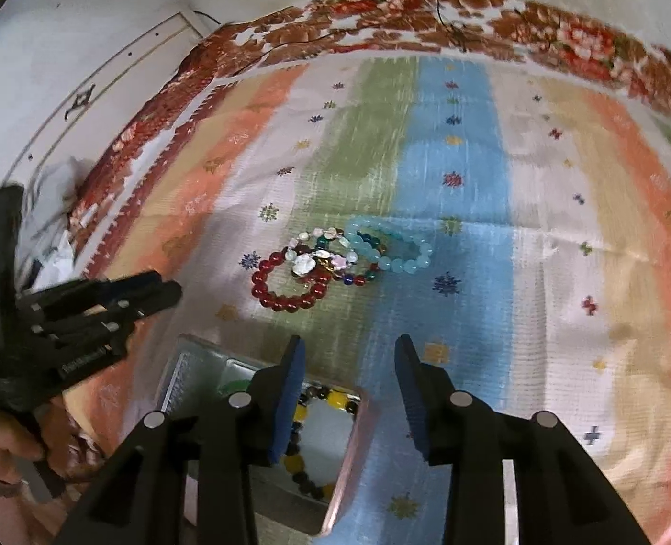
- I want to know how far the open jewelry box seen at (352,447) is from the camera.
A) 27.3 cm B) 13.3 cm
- B
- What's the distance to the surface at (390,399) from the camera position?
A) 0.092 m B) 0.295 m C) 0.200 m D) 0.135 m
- C
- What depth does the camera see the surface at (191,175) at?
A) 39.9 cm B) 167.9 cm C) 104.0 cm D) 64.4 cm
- A
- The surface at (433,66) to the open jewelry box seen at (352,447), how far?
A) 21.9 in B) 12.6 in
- A
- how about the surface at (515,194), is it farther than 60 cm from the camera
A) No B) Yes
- A
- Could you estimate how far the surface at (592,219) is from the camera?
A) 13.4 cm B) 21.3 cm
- B
